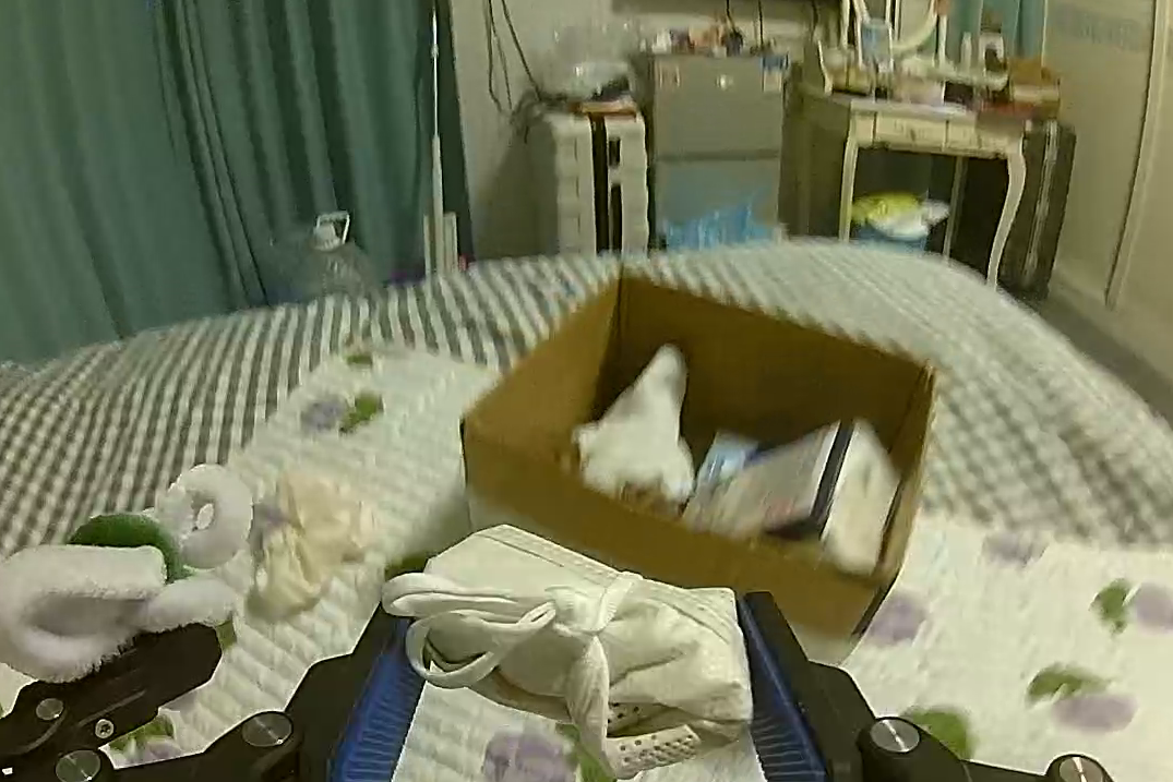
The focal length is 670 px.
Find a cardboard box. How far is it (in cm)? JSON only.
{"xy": [766, 376], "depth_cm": 42.1}
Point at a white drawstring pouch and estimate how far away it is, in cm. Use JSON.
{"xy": [517, 617], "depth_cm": 10.4}
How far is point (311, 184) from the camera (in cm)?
197.2
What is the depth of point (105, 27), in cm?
119.8
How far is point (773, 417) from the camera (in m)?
0.431
